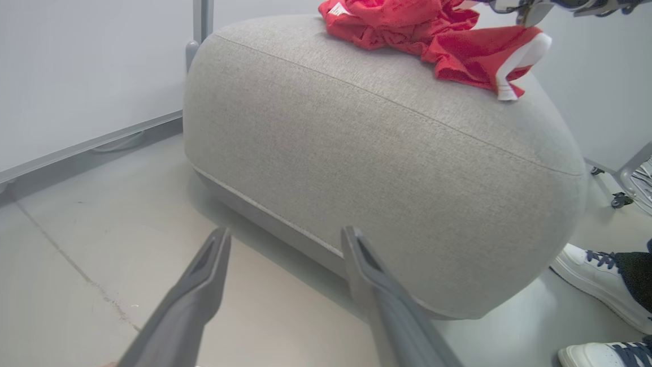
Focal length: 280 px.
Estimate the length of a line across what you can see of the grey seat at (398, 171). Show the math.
Actual size ≈ 51.2 cm
Endpoints: (183, 112), (578, 221)
Size in pixels = √((578 − 183)² + (221 − 112)²) = 410 px
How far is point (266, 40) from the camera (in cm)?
35.6
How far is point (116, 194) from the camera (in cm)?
52.8
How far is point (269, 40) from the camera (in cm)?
35.5
